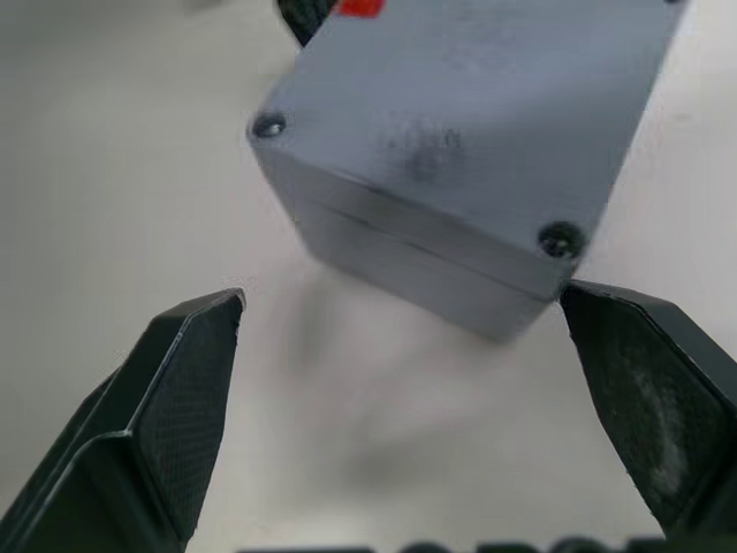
the lid @ 484,104 camera depth (centimeters): 8.7
the spot at pixel 171,499 camera depth (centimeters): 6.5
the spot at pixel 651,391 distance from lens (centimeters): 6.9
